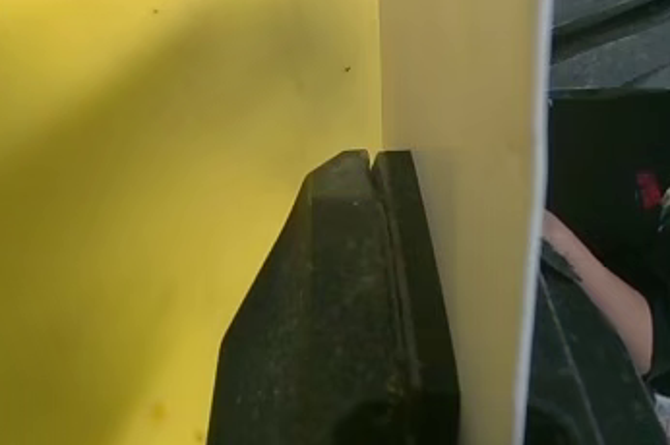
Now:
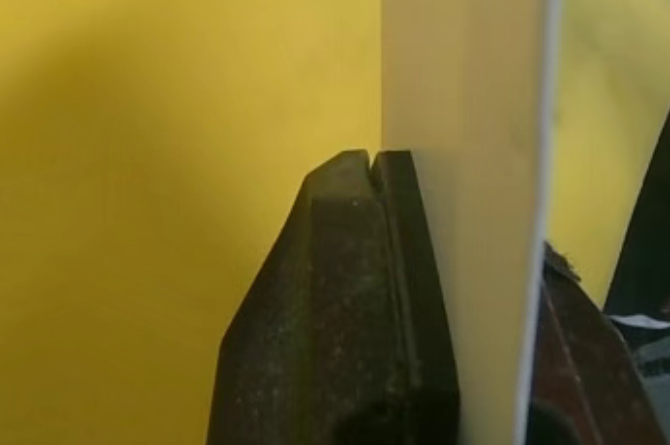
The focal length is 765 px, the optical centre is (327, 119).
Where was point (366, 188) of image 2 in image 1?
on the gripper
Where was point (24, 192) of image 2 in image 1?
out of view
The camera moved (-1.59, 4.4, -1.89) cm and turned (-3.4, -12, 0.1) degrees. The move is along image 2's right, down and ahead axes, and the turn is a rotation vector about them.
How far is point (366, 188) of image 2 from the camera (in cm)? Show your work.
Match in image 1: it moves with the camera, so can't triangulate
Depth ≈ 8.0 cm
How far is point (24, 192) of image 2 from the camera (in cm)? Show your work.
Match in image 1: out of view, so can't triangulate
Depth ≈ 11.1 cm
